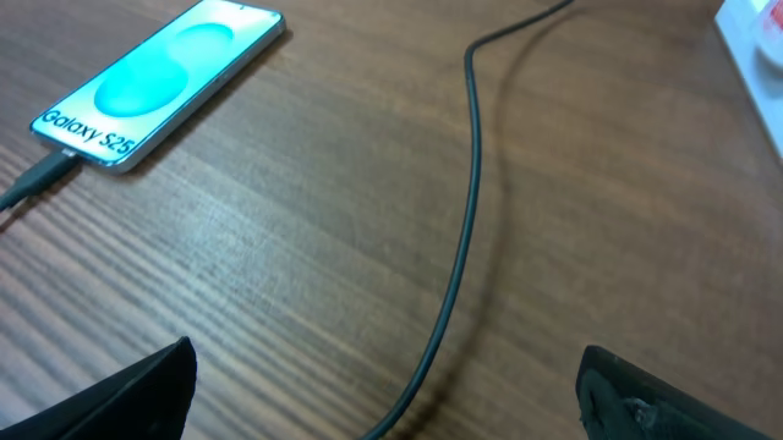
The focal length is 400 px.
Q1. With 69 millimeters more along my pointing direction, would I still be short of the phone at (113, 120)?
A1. Yes

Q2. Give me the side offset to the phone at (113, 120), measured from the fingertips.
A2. Left: 0.142 meters

